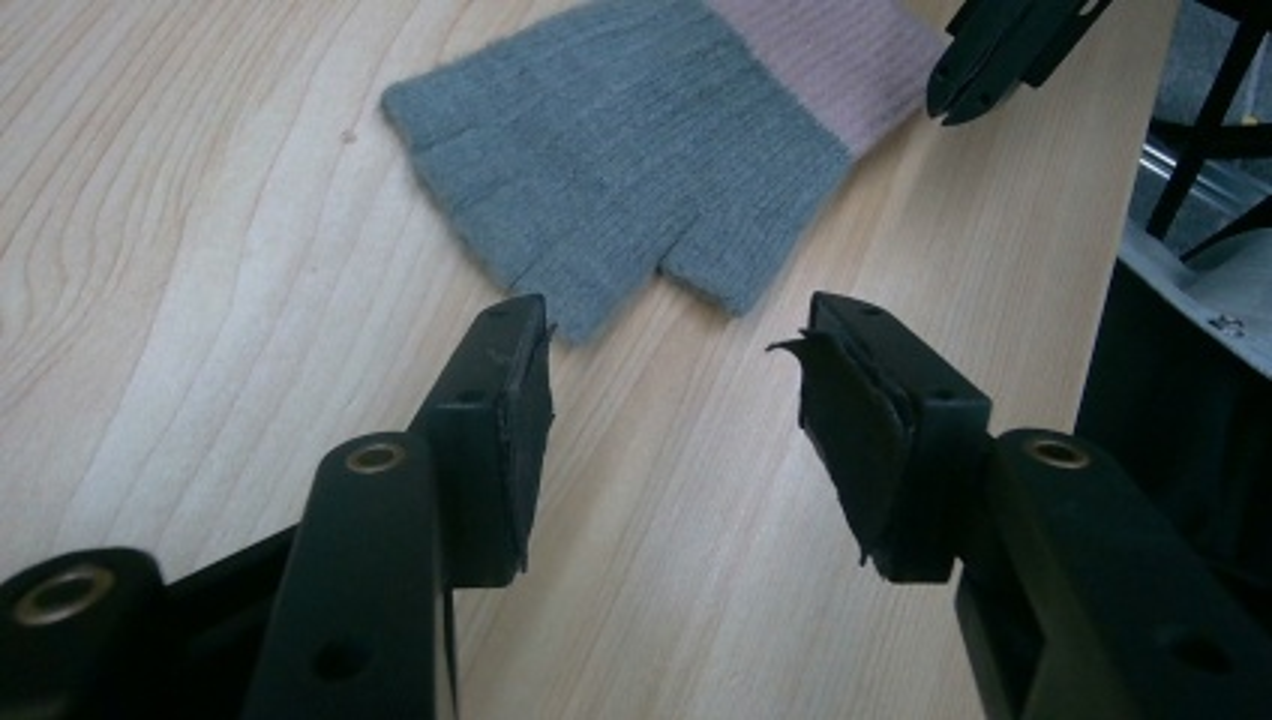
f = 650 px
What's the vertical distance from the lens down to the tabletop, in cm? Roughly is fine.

17

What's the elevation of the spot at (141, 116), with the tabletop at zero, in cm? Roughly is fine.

0

